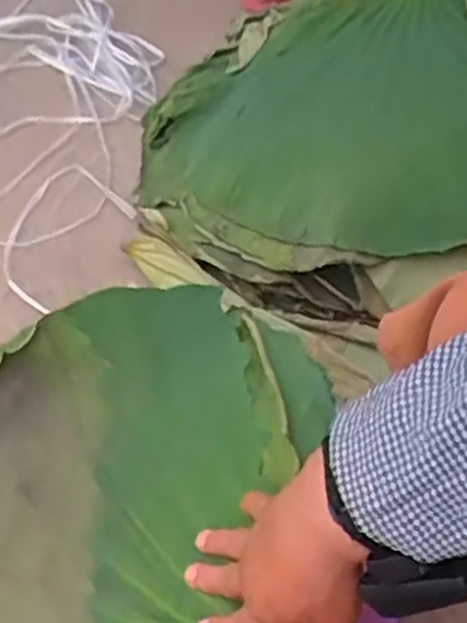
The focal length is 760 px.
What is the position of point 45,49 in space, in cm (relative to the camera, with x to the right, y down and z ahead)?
(-28.5, -40.2, 125.8)

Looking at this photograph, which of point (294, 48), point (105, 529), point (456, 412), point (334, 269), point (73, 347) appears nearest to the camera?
point (456, 412)

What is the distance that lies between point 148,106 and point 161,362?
1.999ft

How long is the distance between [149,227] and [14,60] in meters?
0.429

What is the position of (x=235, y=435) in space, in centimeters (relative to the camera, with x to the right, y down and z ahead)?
(0.3, 10.1, 62.2)

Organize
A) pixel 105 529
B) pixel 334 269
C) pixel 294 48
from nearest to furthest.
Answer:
pixel 105 529 → pixel 334 269 → pixel 294 48

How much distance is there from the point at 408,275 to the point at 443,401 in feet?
1.778

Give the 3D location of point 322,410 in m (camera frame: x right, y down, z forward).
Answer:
(0.078, 0.086, 0.659)

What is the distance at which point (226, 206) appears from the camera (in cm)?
99.7

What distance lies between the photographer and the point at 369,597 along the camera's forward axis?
0.415 metres

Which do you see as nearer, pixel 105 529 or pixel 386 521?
pixel 386 521

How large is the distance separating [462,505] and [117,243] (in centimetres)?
76.6

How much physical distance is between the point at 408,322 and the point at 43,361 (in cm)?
31.0

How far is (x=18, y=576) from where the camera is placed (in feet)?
1.943

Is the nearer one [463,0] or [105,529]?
[105,529]

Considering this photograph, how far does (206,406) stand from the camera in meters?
0.636

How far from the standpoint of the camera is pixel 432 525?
0.363 meters

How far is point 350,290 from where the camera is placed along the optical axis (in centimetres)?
91.9

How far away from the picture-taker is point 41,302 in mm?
1046

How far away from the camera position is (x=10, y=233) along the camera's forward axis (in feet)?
3.602

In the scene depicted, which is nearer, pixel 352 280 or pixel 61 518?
pixel 61 518

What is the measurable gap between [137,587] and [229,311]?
250 mm

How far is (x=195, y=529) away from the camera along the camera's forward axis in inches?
23.31
